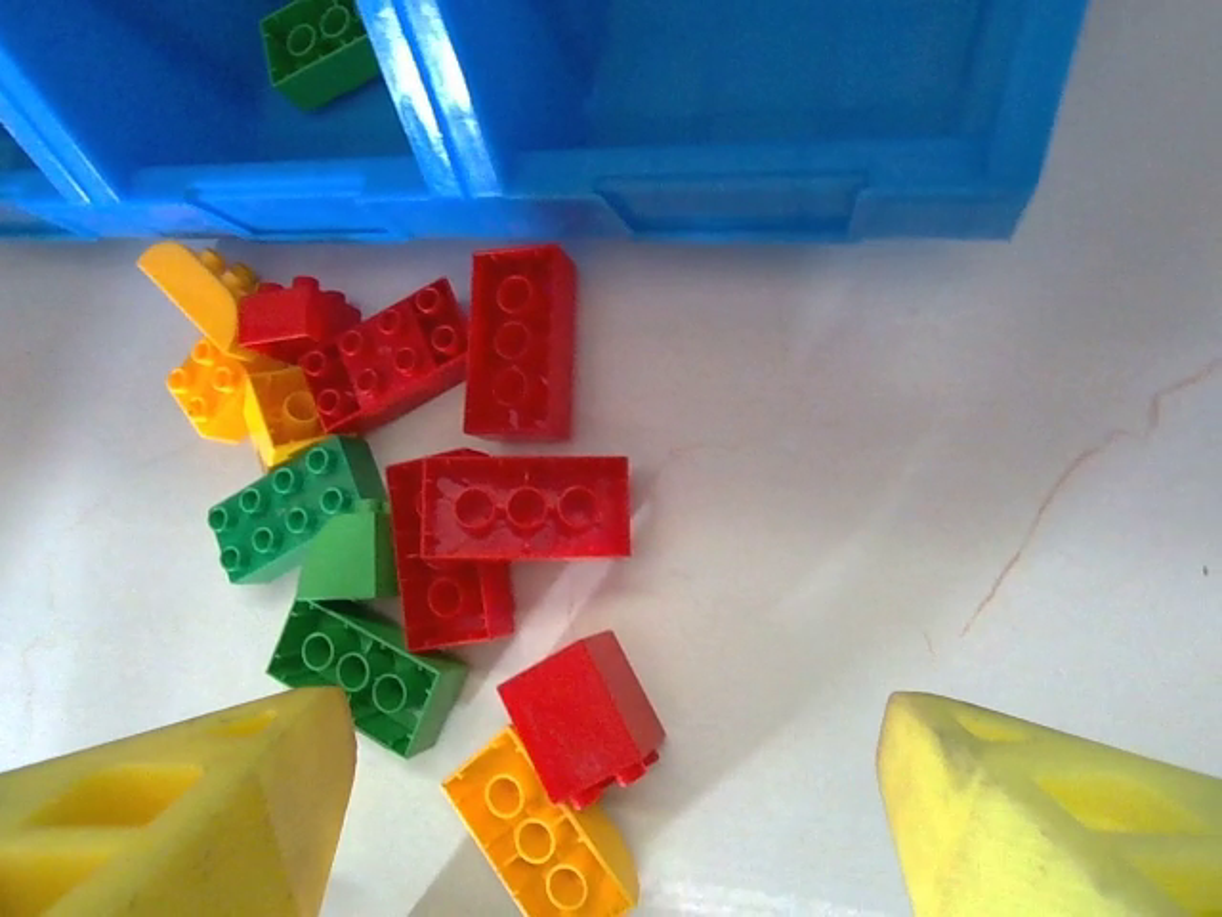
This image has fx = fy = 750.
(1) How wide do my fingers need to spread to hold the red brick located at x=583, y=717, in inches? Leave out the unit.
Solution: 1.6
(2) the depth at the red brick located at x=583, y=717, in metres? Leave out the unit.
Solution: 0.219
